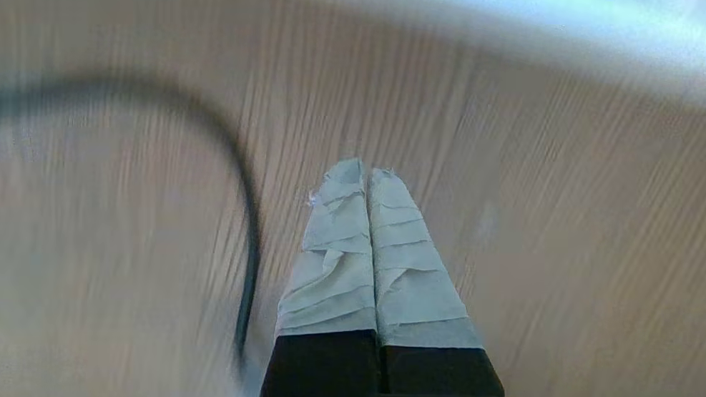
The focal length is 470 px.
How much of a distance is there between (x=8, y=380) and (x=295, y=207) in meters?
0.299

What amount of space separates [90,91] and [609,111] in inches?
11.80

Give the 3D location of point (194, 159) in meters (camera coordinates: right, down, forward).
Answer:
(-0.099, -0.024, 0.283)

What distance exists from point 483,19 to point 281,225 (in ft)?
0.552

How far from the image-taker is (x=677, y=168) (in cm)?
27.8

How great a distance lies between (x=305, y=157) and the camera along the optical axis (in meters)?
0.281

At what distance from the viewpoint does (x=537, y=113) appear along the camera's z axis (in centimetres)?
26.8

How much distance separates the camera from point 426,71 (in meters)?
0.260

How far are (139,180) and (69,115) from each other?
2.25 inches

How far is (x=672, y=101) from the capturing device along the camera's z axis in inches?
10.37

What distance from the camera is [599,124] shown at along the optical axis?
0.884ft

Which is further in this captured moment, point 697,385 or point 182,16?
point 697,385

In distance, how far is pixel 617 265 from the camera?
303 mm

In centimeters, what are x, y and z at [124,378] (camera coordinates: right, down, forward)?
(-18.3, 14.4, 35.6)

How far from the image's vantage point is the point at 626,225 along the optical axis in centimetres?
29.2

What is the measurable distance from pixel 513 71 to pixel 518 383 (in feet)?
0.724

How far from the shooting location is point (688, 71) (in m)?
0.257

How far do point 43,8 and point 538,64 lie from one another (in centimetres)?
27.9

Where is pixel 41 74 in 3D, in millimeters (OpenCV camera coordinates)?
(-188, -75, 264)

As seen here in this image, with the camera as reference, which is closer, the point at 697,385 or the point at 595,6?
the point at 595,6
